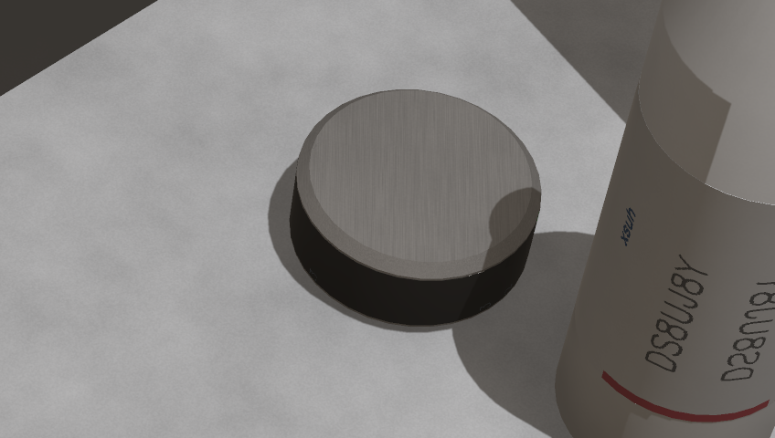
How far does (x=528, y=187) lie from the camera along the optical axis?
908 millimetres

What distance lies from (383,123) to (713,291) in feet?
0.55

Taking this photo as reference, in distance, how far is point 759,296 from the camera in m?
0.80

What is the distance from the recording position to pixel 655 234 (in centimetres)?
79.3

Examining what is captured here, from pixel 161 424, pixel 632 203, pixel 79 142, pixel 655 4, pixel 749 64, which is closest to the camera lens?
pixel 749 64

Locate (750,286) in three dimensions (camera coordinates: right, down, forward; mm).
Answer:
(109, 20, 792)

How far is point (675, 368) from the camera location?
0.83 meters

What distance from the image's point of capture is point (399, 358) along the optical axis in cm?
89.9

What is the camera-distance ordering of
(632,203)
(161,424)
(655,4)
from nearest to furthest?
(632,203), (161,424), (655,4)

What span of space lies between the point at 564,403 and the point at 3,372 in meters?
0.19

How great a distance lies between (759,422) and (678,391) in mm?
40

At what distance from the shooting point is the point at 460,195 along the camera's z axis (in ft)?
2.96

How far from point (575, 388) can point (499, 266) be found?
0.05 metres

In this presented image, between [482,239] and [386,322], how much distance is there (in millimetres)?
45

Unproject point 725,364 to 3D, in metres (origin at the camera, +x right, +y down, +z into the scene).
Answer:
(0.105, 0.045, 0.823)

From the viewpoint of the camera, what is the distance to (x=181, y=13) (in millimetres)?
988

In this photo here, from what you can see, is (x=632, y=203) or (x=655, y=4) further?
(x=655, y=4)

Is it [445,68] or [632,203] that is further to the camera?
[445,68]

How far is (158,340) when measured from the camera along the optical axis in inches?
35.10

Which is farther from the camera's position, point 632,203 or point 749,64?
point 632,203

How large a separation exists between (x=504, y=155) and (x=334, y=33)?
0.11 meters

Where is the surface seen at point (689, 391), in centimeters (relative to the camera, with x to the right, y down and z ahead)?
(9.5, 5.4, 83.5)

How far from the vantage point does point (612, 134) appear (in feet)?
3.20
